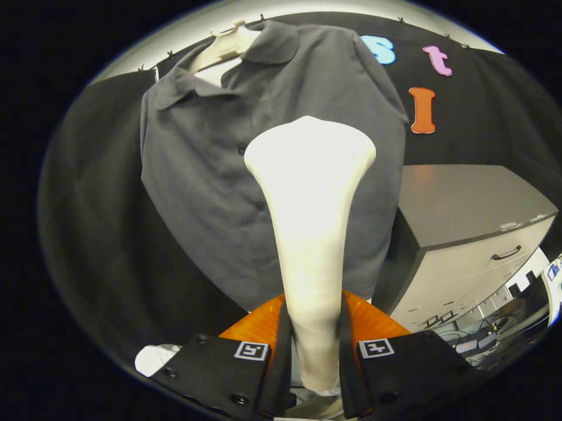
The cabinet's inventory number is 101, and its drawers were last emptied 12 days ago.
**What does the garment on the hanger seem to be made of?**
Woven fabric

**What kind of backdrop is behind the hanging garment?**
A black cloth curtain

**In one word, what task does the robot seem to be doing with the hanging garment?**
Steaming

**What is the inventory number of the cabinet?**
The cabinet's inventory number is 101.

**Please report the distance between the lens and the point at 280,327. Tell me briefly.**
Its depth is about 9.1 cm.

